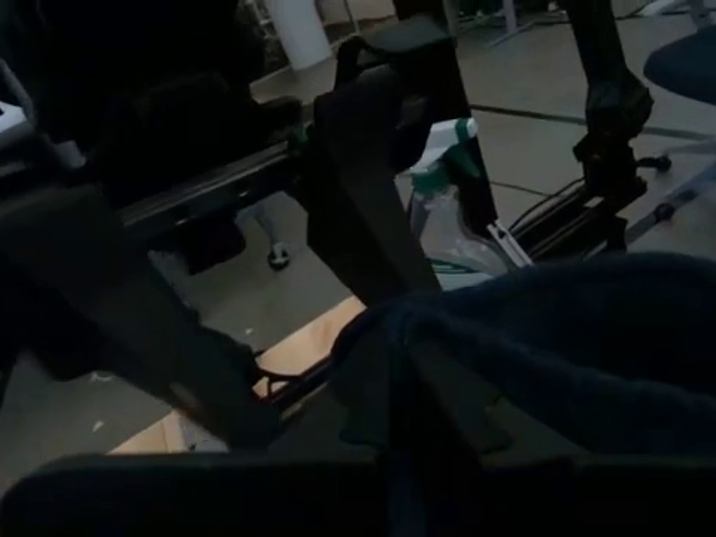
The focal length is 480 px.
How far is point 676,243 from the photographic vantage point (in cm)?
188.6

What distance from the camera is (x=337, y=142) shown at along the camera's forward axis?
133mm

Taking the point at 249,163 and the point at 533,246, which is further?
the point at 533,246

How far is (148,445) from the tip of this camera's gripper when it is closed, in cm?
66.4

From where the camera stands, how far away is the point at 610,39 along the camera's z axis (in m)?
0.637

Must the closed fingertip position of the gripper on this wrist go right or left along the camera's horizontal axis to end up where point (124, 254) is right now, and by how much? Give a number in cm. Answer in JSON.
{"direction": "left", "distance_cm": 6.8}

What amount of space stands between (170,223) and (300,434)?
9.3 cm

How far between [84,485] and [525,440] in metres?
0.049

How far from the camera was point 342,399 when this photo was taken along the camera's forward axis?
0.239 feet

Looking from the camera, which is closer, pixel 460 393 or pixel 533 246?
pixel 460 393

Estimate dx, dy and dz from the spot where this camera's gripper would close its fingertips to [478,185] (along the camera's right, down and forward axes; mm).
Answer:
(112, -106, 389)

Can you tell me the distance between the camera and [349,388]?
76 millimetres

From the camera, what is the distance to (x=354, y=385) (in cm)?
7.8

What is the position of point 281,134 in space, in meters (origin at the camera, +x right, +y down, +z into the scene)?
(-0.024, -0.041, 0.149)

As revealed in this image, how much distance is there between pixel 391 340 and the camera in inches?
3.84

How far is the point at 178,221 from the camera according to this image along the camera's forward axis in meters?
0.138

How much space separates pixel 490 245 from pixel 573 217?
249 mm

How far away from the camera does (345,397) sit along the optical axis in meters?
0.073

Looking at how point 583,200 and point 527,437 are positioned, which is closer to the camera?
point 527,437

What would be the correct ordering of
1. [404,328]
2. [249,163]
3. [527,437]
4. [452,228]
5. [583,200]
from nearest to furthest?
[527,437]
[404,328]
[249,163]
[452,228]
[583,200]

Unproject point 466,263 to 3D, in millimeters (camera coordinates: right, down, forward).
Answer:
(113, -5, 504)

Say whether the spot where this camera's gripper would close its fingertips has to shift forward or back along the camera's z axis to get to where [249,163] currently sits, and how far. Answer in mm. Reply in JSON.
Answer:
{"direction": "forward", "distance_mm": 36}

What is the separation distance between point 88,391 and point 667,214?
311.8cm

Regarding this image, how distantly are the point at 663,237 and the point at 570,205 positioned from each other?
154.0 centimetres

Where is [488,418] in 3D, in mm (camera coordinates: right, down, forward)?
(18, 21, 67)

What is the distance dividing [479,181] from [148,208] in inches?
16.28

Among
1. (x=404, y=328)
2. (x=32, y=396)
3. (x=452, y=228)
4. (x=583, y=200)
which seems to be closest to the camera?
(x=404, y=328)
